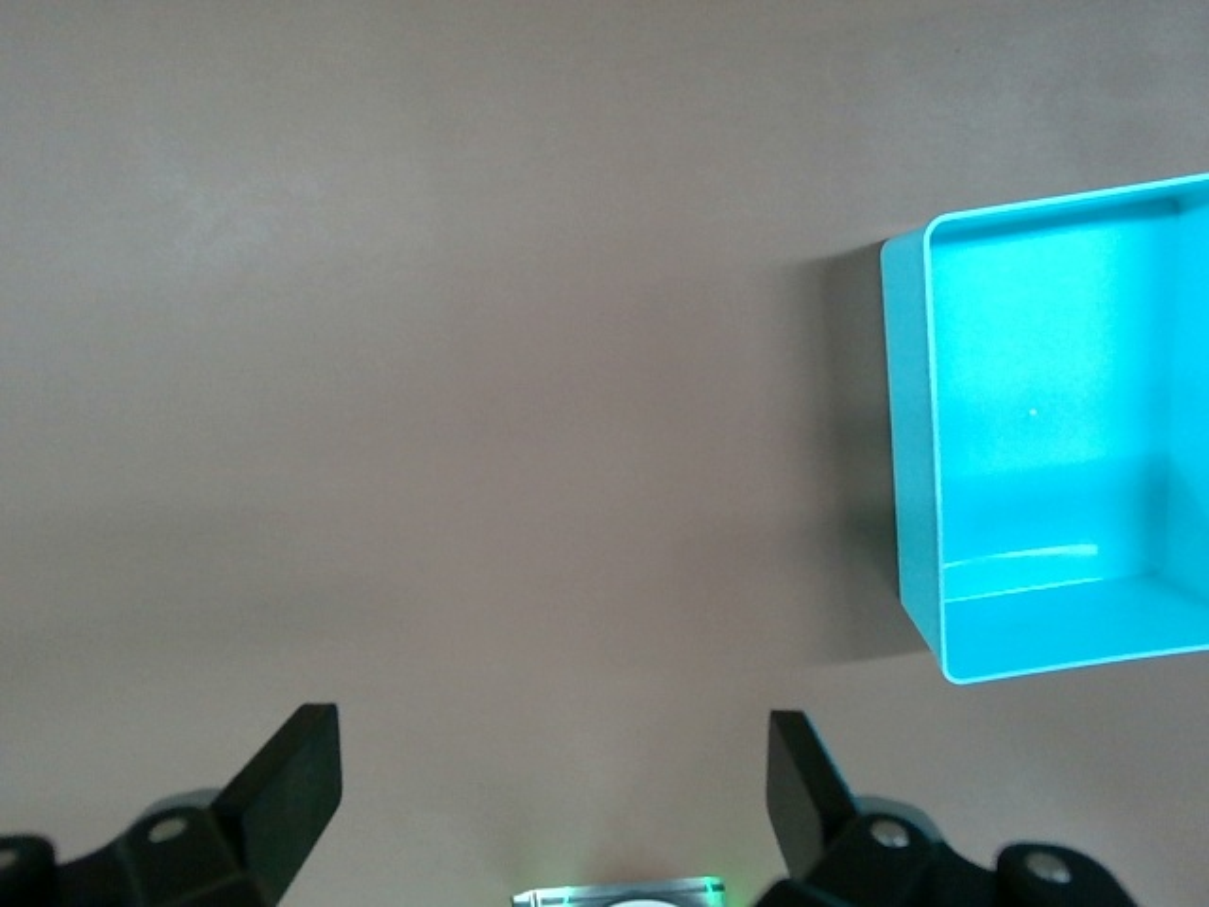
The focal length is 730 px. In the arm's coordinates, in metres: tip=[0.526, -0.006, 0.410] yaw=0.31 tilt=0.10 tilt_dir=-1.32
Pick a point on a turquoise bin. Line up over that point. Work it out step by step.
Turquoise bin: at (907, 435)
Spot straight below the gripper: (593, 418)
Offset right in the picture ≈ 0.234 m
Offset up in the picture ≈ -0.008 m
Picture right, in the arm's axes = (cos(yaw), sin(yaw)) = (cos(0.31), sin(0.31)) = (0.952, 0.305)
Picture up, in the arm's axes = (-sin(yaw), cos(yaw)) = (-0.305, 0.952)
Move = offset right * picture right + offset up * picture up = 0.234 * (0.952, 0.305) + (-0.008) * (-0.305, 0.952) = (0.225, 0.064) m
Target = tip + move = (0.526, -0.006) + (0.225, 0.064) = (0.751, 0.058) m
Distance to move = sqrt(0.225^2 + 0.064^2) = 0.234 m
Lined up to begin with (within 0.02 m)? 0.234 >= 0.02, so no
